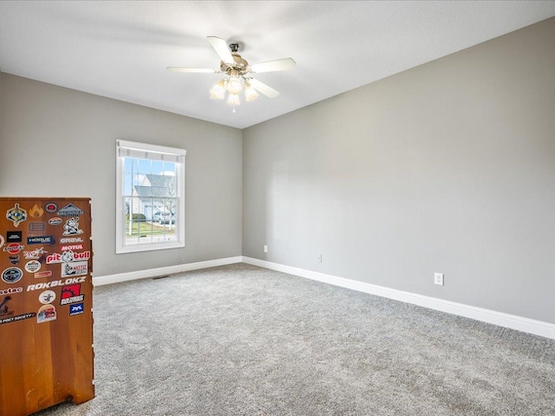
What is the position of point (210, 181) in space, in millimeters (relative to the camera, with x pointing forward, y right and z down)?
(5300, -1264, -490)

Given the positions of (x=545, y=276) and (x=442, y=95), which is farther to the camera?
(x=442, y=95)

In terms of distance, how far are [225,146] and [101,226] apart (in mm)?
2585

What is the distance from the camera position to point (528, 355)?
2267mm

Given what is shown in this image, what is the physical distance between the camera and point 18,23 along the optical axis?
8.07 feet

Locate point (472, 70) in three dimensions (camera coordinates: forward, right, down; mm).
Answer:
(2958, 1965, -1388)

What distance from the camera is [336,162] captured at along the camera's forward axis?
13.8 feet

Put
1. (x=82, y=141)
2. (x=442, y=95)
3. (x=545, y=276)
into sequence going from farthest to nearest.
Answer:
(x=82, y=141) → (x=442, y=95) → (x=545, y=276)

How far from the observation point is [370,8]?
2360 mm

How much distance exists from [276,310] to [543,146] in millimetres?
2938

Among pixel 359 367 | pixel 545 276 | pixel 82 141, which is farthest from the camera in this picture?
pixel 82 141

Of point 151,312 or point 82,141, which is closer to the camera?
point 151,312

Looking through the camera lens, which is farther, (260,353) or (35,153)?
(35,153)

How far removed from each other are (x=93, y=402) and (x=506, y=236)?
3.55 m

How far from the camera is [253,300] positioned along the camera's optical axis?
3.47 meters

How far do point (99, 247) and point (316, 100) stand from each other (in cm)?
385

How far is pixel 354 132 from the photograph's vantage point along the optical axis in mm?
3972

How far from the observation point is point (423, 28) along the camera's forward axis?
103 inches

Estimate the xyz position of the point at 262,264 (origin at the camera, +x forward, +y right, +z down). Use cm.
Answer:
(535, -28, 106)

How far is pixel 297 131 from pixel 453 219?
2.66 metres

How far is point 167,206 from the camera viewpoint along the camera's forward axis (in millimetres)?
4806

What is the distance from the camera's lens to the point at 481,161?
2.92 metres

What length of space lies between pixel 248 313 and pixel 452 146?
9.23 ft
